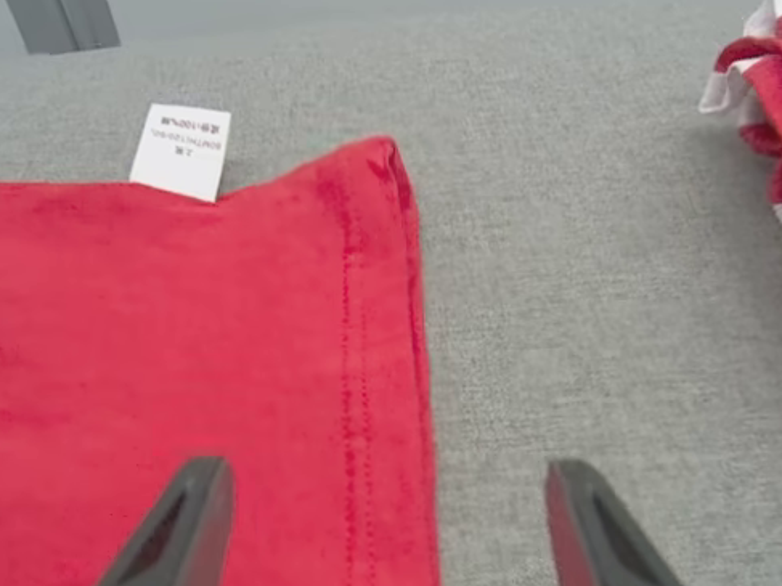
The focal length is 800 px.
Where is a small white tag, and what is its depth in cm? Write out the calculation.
Pixel: (175, 166)
Opposite edges: (139, 139), (224, 158)
Size in pixels = √((224 − 139)² + (158 − 139)²) = 87 px
Actual size ≈ 2.6 cm
Depth = focal length × actual size / size in pixels = 800 × 2.6 / 87 = 23.9 cm
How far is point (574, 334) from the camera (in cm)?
20.5
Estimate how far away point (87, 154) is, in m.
0.274
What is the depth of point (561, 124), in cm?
26.9
